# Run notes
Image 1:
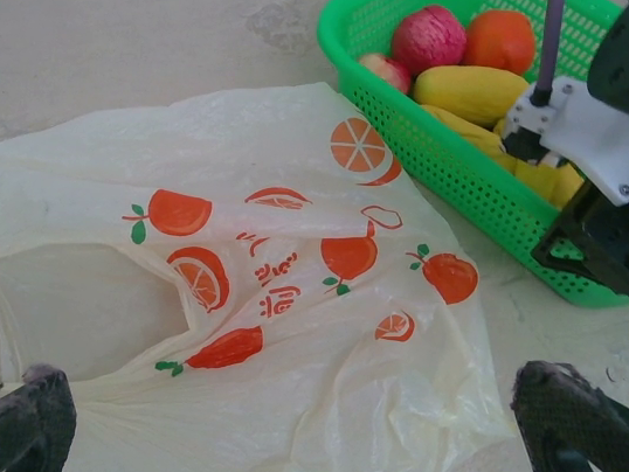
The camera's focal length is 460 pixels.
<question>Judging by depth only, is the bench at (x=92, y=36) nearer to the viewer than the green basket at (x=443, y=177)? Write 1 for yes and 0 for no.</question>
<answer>0</answer>
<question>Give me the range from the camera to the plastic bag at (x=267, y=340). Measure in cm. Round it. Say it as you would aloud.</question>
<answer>thirty-four centimetres</answer>
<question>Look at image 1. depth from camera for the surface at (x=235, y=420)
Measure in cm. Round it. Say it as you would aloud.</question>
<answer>thirty-one centimetres</answer>
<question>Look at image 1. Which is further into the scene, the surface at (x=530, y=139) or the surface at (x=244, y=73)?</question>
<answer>the surface at (x=244, y=73)</answer>
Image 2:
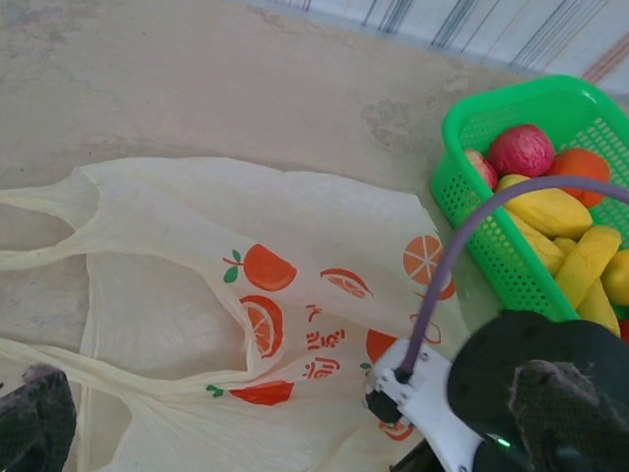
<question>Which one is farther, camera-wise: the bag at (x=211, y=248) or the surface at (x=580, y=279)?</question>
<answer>the surface at (x=580, y=279)</answer>
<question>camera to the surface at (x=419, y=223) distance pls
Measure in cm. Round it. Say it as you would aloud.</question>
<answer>forty-three centimetres</answer>
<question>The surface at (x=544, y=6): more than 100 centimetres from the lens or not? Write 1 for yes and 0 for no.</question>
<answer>0</answer>
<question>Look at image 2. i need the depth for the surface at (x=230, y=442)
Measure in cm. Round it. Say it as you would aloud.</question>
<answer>thirty-six centimetres</answer>
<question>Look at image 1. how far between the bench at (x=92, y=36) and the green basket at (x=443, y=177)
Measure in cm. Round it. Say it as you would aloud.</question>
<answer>thirty-eight centimetres</answer>
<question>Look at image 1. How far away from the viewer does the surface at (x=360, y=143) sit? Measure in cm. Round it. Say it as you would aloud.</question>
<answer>thirty-six centimetres</answer>
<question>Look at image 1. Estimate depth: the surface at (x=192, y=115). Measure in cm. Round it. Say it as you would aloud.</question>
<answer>thirty-five centimetres</answer>
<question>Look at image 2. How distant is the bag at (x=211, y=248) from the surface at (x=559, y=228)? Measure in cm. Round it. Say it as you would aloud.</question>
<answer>thirty-eight centimetres</answer>
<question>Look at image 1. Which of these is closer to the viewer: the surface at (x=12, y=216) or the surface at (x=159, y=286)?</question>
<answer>the surface at (x=12, y=216)</answer>
